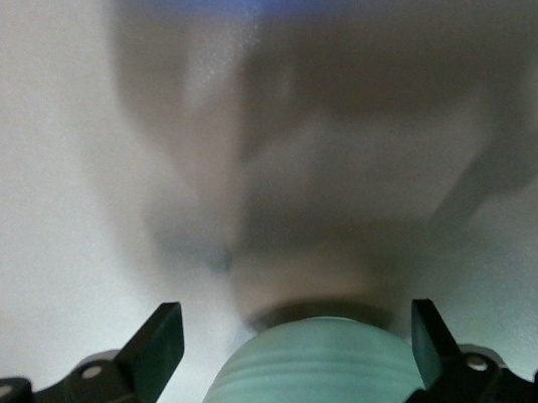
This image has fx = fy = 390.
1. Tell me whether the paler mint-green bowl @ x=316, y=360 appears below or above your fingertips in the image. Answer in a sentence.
In the image, the paler mint-green bowl @ x=316, y=360 is below the fingertips.
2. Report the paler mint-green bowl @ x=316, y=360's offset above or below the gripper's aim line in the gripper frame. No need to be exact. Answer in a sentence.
Looking through the wrist camera, the vertical separation between the gripper's forward line and the paler mint-green bowl is 0.02 metres down.
